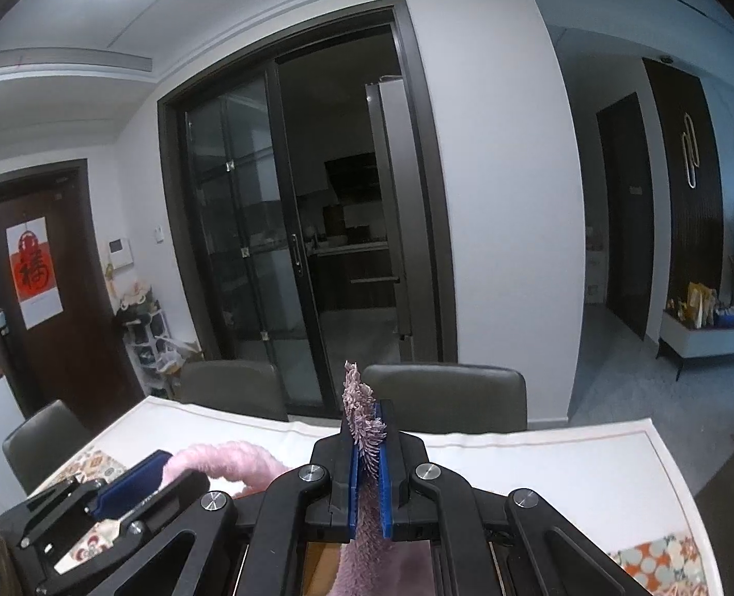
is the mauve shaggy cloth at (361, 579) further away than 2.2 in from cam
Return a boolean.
True

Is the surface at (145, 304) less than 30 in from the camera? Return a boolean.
False

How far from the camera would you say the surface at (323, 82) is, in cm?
224.5 cm.

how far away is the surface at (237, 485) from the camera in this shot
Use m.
0.497 m.

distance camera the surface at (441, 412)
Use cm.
61.2 cm.

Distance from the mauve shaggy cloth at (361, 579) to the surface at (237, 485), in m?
0.525 m.

